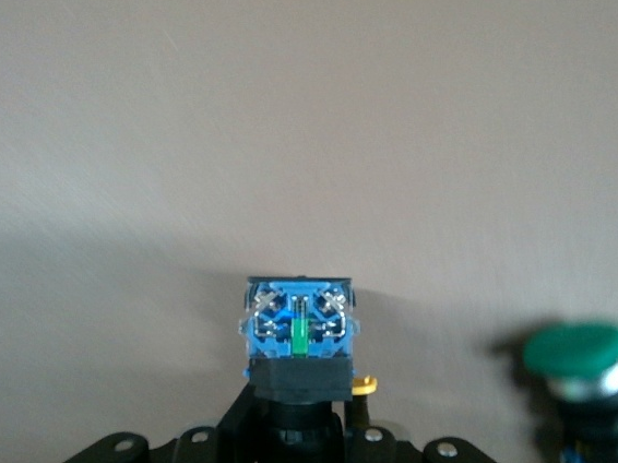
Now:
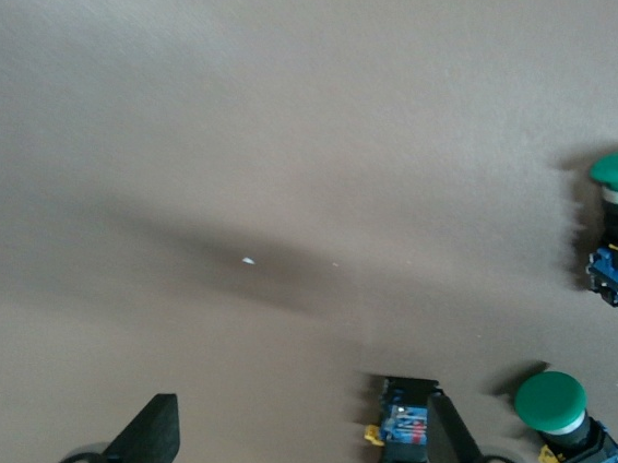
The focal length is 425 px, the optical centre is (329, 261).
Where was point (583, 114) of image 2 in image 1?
[498, 292]
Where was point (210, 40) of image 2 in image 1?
[63, 266]
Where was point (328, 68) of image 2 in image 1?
[198, 279]
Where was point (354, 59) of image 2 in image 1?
[226, 267]
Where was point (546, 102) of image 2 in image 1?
[452, 285]
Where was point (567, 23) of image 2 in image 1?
[451, 205]
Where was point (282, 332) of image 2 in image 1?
out of view
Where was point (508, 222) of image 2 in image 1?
[444, 428]
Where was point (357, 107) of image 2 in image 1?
[237, 317]
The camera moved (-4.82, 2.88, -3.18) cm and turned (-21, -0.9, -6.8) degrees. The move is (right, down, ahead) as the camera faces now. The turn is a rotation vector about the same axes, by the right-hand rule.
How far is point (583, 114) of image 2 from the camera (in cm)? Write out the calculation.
Same point in image 1: (498, 292)
Lens distortion: small
Corrected for the turn = (498, 292) rotated by (21, 0.9, 6.8) degrees = (516, 154)
Disparity in x = 516 - 583 = -67 px
Pixels from centre = 516 - 329 = 187 px
Depth = (focal length * move right - pixels from centre * move ahead) / disparity = (425 * (-4.82) - 187 * (-3.18)) / (-67) = (-2048.5 - (-594.66)) / (-67) = -1453.84 / (-67) = 21.7 cm
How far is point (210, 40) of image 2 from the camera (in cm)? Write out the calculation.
Same point in image 1: (63, 266)
Lens distortion: small
Corrected for the turn = (63, 266) rotated by (21, 0.9, 6.8) degrees = (62, 70)
Disparity in x = 62 - 210 = -148 px
Pixels from centre = 62 - 329 = -267 px
Depth = (focal length * move right - pixels from centre * move ahead) / disparity = (425 * (-4.82) - (-267) * (-3.18)) / (-148) = (-2048.5 - 849.06) / (-148) = -2897.56 / (-148) = 19.6 cm
